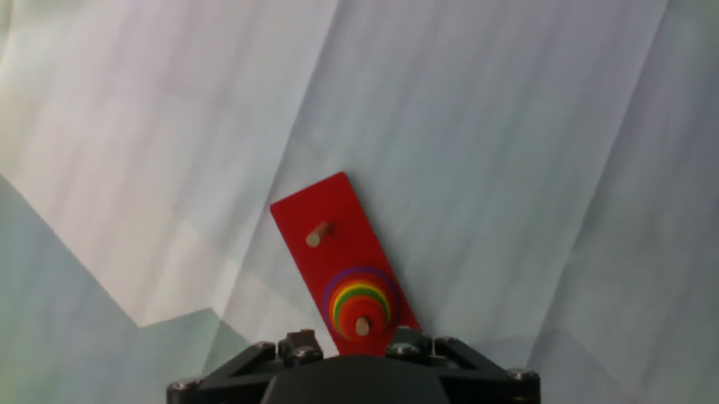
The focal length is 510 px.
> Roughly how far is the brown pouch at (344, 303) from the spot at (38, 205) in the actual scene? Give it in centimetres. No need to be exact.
Not visible.
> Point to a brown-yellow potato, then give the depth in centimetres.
Brown-yellow potato not found.
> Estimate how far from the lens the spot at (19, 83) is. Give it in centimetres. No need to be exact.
36cm.
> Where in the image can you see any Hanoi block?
(353, 311)
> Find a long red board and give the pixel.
(336, 203)
